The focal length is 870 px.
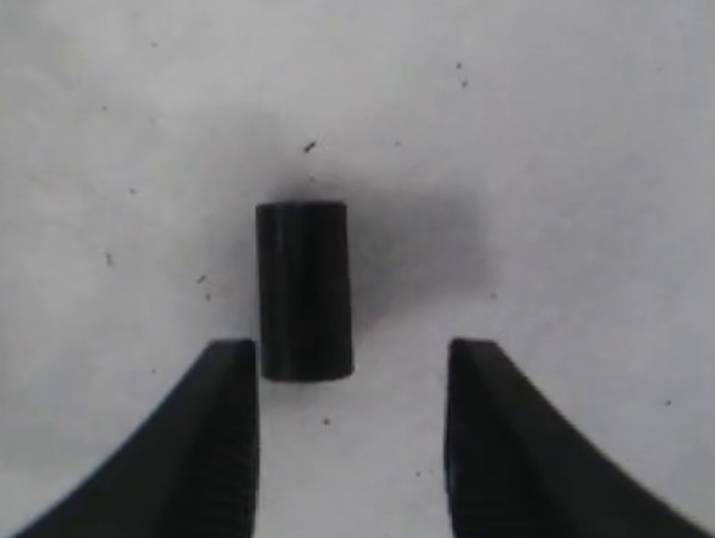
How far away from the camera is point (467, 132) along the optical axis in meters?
0.183

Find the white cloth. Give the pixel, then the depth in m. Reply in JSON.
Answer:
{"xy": [627, 100], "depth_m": 0.190}

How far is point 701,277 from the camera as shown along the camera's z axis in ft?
0.631

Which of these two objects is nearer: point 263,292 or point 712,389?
point 263,292

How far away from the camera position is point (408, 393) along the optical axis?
7.13 inches

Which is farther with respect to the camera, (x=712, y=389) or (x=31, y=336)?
(x=712, y=389)

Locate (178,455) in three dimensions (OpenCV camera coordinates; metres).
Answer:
(-0.017, 0.018, 0.088)

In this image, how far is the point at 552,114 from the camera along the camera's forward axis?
187 millimetres

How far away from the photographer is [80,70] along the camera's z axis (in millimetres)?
169

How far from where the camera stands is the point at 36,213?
16.8 centimetres

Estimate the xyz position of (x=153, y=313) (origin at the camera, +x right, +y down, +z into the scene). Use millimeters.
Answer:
(-40, 8, 172)

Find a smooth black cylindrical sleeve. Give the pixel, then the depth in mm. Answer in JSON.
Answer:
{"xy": [304, 288], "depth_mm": 160}

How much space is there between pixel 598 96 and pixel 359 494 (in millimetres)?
97

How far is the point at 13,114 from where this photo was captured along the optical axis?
0.167m

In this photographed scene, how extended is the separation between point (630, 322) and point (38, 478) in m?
0.122

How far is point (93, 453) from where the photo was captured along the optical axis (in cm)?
17.0

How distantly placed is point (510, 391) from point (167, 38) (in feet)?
0.354

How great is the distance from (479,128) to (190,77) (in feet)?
0.201
